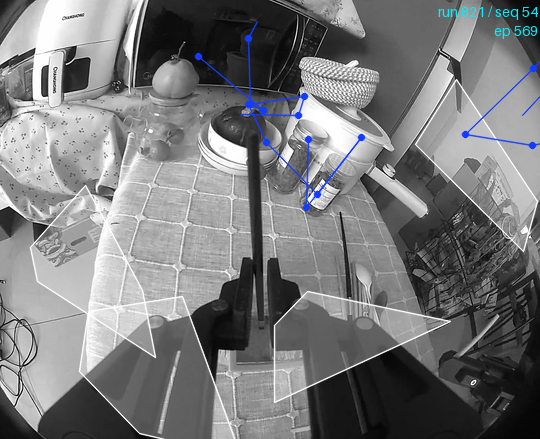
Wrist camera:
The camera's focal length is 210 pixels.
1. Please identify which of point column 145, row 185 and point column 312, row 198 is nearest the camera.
Point column 145, row 185
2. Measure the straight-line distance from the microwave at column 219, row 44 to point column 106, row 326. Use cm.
Around 52.5 cm
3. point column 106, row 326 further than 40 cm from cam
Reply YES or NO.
NO
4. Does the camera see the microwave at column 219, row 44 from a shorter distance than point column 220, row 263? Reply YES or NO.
NO
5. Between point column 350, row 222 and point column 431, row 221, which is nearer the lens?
Point column 350, row 222
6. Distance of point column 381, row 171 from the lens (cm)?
Around 42.3 cm
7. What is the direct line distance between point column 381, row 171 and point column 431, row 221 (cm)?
Around 76.4 cm
